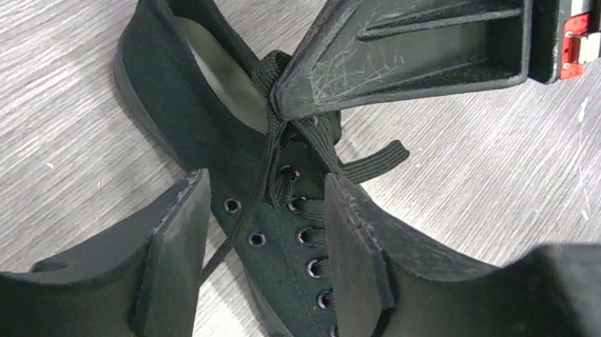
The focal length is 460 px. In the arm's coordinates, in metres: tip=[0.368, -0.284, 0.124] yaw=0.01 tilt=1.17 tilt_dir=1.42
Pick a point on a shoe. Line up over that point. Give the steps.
Shoe: pixel (193, 81)
Where the gripper would land: (196, 209)
Offset right in the picture ≈ -0.016 m
Offset up in the picture ≈ 0.049 m
Picture right, in the arm's axes = (cos(yaw), sin(yaw)) = (cos(0.01), sin(0.01)) = (1.000, 0.010)
Picture up, in the arm's axes = (-sin(yaw), cos(yaw)) = (-0.010, 1.000)
Move = offset right * picture right + offset up * picture up = -0.016 * (1.000, 0.010) + 0.049 * (-0.010, 1.000) = (-0.016, 0.049) m
Goal = tip + move = (0.368, -0.284) + (-0.016, 0.049) = (0.352, -0.235) m
Length of the move = sqrt((-0.016)^2 + 0.049^2) = 0.052 m
Lined up already (within 0.02 m)? 0.052 >= 0.02, so no
